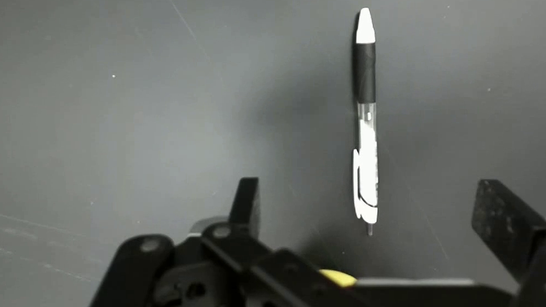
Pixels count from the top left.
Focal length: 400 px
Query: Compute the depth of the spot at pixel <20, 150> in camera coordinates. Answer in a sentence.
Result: The spot at pixel <20, 150> has a depth from the camera of 26.3 centimetres.
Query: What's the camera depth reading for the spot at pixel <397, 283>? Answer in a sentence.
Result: Looking through the camera, the spot at pixel <397, 283> is about 9.7 centimetres away.
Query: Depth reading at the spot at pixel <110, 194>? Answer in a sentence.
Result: The distance between the lens and the spot at pixel <110, 194> is 26.7 centimetres.
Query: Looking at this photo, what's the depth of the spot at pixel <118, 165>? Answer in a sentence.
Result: In camera coordinates, the spot at pixel <118, 165> has a depth of 26.2 centimetres.
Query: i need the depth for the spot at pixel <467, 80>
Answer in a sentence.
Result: From the viewpoint of this photo, the spot at pixel <467, 80> is 24.2 centimetres away.
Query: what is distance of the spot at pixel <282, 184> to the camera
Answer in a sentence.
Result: The camera sees the spot at pixel <282, 184> at a depth of 26.1 centimetres.
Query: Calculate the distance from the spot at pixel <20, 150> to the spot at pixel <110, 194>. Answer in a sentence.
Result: The Euclidean distance from the spot at pixel <20, 150> to the spot at pixel <110, 194> measures 6.1 centimetres.
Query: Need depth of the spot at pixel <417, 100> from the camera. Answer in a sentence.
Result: From the lens, the spot at pixel <417, 100> is about 24.6 centimetres away.
